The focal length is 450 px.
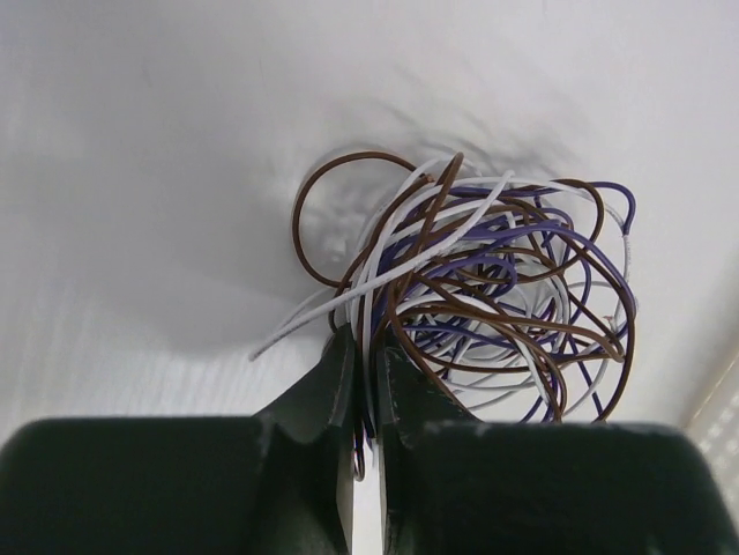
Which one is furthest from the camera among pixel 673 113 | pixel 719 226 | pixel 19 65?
pixel 719 226

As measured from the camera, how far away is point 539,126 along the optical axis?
0.501ft

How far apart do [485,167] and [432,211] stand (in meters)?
0.03

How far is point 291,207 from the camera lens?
13.2cm

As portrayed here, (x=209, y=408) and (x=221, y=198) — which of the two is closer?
(x=221, y=198)

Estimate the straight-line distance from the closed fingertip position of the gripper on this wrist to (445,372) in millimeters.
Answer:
42

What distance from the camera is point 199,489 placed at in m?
0.03

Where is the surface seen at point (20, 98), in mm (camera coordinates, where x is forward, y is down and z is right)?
(100, -41, -78)

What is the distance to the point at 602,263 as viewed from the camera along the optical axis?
0.577ft

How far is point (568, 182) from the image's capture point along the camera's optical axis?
0.16m

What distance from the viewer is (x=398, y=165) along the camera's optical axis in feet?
0.46

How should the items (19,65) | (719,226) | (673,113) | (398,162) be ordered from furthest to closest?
(719,226) > (673,113) > (398,162) > (19,65)

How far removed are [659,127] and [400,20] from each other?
0.12 metres

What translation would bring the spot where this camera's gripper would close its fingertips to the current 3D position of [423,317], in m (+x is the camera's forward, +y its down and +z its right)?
(0.002, -0.006, 0.019)

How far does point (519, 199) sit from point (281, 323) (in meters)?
0.09

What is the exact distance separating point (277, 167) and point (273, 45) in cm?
3.0

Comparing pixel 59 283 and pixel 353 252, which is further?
pixel 353 252

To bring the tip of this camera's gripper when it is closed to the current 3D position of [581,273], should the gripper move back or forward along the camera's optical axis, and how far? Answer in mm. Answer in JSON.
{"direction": "forward", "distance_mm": 39}

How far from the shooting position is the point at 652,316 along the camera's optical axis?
21.9 cm

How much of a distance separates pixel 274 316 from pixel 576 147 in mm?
122

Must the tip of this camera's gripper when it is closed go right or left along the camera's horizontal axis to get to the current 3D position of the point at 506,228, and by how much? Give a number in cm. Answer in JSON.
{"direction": "right", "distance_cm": 4.7}

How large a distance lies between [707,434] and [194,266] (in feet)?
0.95

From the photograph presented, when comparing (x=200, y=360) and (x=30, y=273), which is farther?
(x=200, y=360)

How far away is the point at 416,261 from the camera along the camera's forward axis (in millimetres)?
131

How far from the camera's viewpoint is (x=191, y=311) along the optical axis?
5.25 inches

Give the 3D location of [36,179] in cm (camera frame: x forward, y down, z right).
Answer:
(10.7, -2.5, -8.0)

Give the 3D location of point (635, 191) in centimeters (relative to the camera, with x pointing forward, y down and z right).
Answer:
(18.1, -3.8, 10.6)
